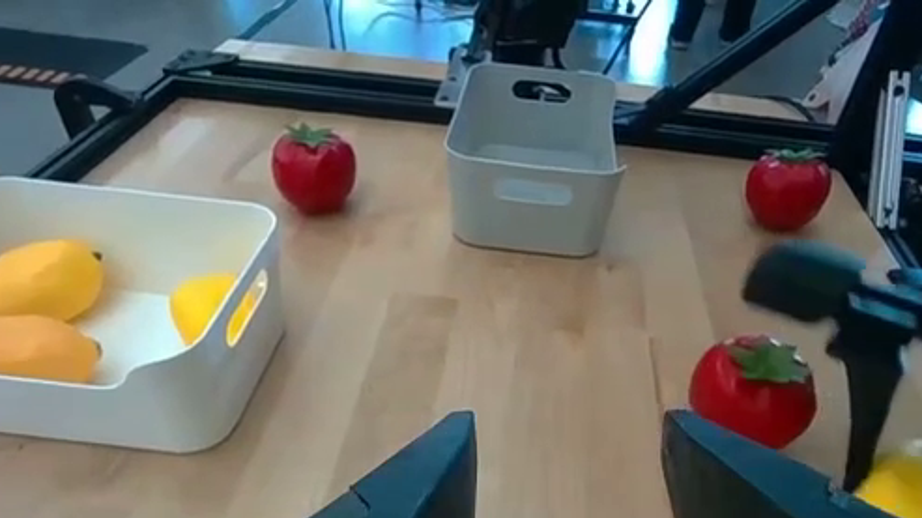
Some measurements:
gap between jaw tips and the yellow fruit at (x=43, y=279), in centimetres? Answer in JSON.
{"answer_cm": 39.1}

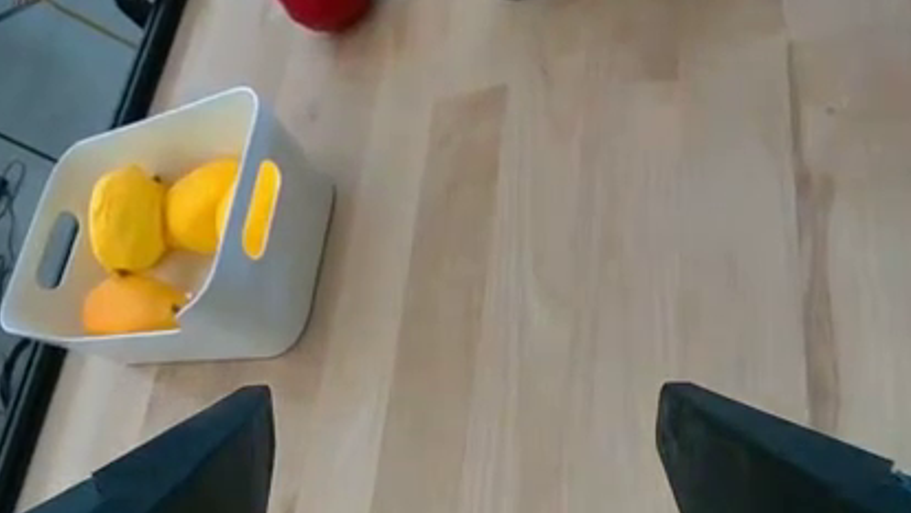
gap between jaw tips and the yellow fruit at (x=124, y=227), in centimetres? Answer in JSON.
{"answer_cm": 37.5}

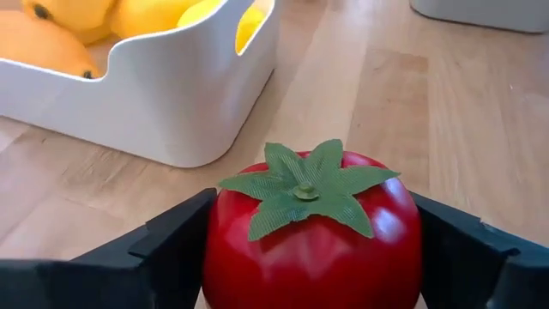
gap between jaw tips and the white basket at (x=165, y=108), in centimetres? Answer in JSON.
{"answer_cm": 6.9}

